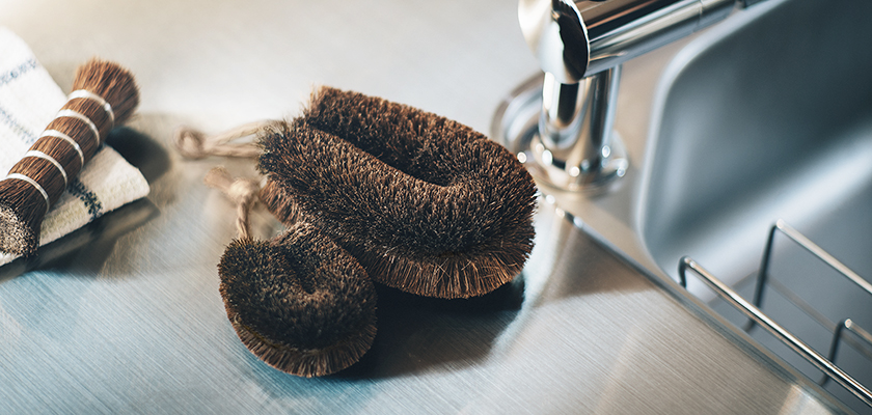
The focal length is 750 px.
1. How far off is the surface at (90,314) from whoever took this picture? I need it in cm.
Roughly 25.4 cm.
2. Give me the depth of the jute string loop near (218,142). I need it in cm.
Roughly 28.9 cm.
3. Not the pixel distance, the real one: how far is the faucet base near (538,155) from the jute string loop near (218,142)? I need it in cm.
Roughly 12.5 cm.
4. am i right that the surface at (677,297) is further from camera than the surface at (645,123)
Return a boolean.
False
